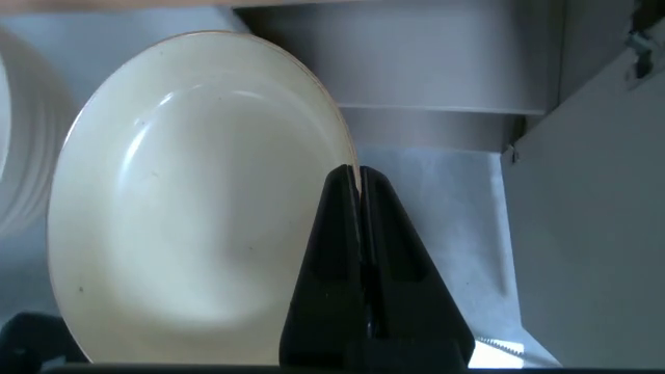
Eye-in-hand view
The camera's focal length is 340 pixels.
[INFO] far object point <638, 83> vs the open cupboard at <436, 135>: The open cupboard at <436, 135>.
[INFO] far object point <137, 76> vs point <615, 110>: Point <615, 110>.
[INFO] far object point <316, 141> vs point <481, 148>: Point <481, 148>.
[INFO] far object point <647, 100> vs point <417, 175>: Point <417, 175>.
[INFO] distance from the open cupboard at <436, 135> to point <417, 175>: 15.4 cm.
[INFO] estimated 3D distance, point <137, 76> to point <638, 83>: 37.2 cm.
